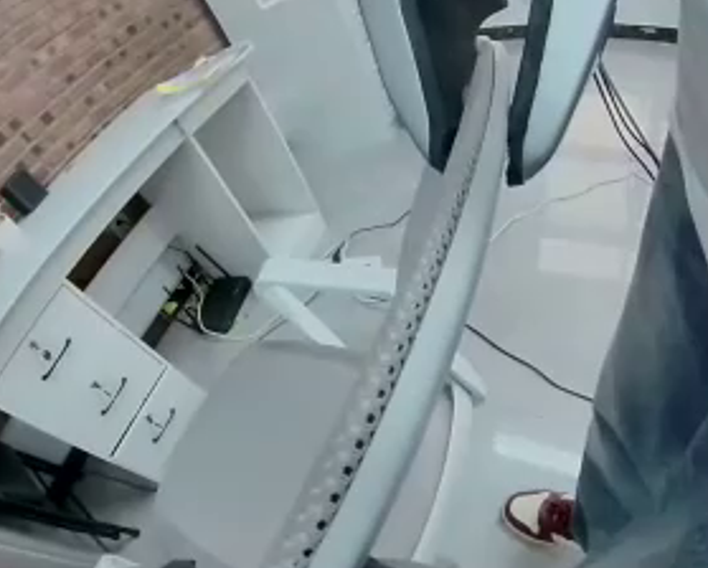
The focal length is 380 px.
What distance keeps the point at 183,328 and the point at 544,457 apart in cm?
133.5

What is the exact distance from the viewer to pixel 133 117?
1.114 m

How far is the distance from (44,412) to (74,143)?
1.002m

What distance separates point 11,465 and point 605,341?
1.678m

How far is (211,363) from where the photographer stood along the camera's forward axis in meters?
1.296

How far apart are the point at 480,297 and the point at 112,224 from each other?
1.268 metres

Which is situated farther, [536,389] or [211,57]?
[211,57]

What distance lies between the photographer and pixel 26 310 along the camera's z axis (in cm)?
62.3

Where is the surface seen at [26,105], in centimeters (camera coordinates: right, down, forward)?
(-104.2, -67.0, 97.9)

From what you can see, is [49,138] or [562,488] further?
[49,138]

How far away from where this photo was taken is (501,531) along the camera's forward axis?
2.375ft

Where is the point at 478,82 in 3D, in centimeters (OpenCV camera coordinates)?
(5.2, -8.3, 15.5)

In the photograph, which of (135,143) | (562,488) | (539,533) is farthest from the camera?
(135,143)

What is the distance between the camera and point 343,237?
61.02 inches

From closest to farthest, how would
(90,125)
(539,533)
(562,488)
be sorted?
(539,533), (562,488), (90,125)

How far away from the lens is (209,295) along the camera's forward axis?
1503 millimetres

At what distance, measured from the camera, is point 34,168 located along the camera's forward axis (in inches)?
40.40

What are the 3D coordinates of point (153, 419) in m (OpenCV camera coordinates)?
(-0.559, 0.374, 0.929)

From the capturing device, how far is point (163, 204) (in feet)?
4.301

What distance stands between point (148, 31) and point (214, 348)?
136.0cm

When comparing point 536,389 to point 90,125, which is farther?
point 90,125

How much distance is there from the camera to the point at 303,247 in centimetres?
151.0

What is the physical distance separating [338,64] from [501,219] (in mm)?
960
